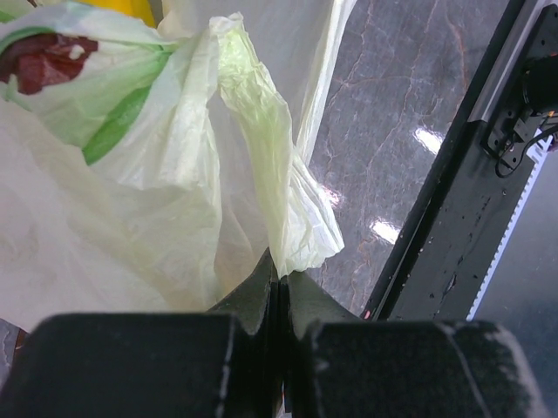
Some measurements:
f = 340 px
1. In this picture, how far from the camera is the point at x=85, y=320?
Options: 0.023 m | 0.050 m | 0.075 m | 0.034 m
0.034 m
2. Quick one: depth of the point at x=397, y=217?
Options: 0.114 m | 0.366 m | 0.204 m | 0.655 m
0.366 m
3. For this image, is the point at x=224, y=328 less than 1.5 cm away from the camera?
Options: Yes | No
No
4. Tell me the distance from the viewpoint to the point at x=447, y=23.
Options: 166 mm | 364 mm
364 mm
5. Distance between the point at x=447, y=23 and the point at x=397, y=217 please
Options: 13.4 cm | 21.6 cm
21.6 cm
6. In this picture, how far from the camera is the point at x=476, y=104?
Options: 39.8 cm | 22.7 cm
39.8 cm
